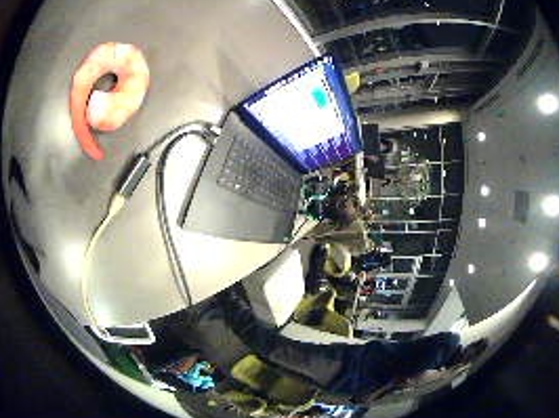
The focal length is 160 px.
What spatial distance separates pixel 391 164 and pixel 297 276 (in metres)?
4.336

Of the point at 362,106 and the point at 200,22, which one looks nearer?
the point at 200,22

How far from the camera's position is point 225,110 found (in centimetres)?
27.5

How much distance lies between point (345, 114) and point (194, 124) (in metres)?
0.335

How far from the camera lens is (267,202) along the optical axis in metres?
0.415

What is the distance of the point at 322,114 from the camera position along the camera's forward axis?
304mm

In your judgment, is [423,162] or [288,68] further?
[423,162]

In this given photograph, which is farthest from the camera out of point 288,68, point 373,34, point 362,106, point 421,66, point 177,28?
point 362,106

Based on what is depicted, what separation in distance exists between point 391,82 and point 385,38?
1.121 metres

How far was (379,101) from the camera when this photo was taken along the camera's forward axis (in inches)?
111.23

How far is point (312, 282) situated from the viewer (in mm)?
2274

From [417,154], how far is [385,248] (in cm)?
303.5

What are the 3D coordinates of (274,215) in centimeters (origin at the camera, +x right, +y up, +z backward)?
(-1.4, -1.8, -44.6)

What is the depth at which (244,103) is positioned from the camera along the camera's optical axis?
10.28 inches

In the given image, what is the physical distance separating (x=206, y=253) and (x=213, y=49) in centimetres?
42.1

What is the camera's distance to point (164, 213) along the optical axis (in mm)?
218

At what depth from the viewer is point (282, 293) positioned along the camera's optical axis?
4.092 feet

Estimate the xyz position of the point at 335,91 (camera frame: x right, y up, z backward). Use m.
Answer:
(0.116, 0.230, -0.245)

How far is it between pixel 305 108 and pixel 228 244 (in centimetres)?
34.1

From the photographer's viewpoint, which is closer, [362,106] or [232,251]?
[232,251]

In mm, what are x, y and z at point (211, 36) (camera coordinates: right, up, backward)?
(-160, 340, -180)

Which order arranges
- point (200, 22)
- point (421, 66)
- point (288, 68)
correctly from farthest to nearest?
1. point (421, 66)
2. point (288, 68)
3. point (200, 22)

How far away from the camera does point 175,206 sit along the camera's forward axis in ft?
0.788
